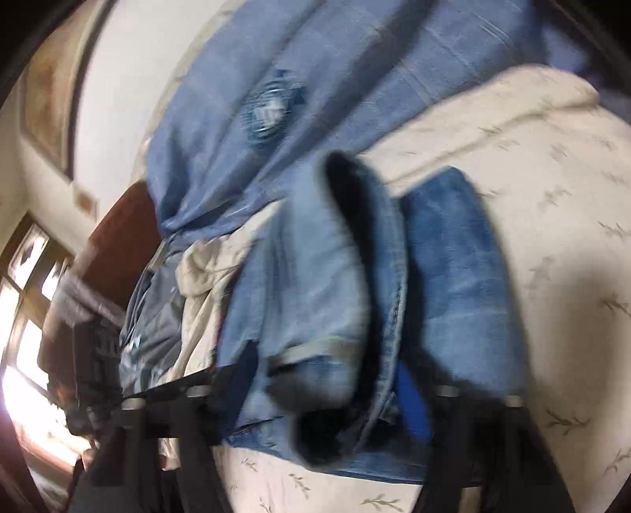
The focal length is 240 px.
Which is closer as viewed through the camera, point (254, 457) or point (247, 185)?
point (254, 457)

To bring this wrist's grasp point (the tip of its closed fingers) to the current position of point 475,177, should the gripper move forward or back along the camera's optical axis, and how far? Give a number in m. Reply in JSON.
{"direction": "forward", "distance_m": 0.025}

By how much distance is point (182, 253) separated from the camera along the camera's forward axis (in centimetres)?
63.3

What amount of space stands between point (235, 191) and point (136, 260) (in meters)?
0.715

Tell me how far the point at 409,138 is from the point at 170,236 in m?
0.727

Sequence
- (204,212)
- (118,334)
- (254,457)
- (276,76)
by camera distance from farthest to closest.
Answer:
(118,334) → (204,212) → (276,76) → (254,457)

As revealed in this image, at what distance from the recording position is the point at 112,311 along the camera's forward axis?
0.668 metres

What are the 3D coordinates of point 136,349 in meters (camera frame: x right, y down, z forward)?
(-0.446, 0.173, 0.449)

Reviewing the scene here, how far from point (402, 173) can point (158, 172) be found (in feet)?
2.196

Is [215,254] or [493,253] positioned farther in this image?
[215,254]

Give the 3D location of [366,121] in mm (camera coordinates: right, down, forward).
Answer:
(68, -225, 293)

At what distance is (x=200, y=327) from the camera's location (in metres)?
0.453

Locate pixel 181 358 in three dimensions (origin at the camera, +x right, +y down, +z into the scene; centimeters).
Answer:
(-28.2, 16.5, 41.8)

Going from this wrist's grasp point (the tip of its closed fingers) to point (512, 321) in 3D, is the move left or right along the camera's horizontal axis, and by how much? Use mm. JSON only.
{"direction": "right", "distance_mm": 90}

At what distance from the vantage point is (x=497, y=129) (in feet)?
0.474

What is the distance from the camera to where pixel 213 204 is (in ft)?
1.604

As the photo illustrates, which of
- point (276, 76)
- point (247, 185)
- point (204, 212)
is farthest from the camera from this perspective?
point (204, 212)

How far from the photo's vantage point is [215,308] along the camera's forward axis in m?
0.450

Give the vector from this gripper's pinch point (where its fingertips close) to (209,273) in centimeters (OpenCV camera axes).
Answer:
(-24.9, -4.7, 37.7)

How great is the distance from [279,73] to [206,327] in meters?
0.489

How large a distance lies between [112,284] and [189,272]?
0.592 metres

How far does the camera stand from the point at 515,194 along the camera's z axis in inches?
4.64

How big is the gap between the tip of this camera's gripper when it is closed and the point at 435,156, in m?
0.209

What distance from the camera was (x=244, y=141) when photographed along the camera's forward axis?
39.5cm

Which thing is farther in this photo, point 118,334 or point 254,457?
point 118,334

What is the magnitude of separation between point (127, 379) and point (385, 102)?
0.733 m

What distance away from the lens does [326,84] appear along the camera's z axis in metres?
0.279
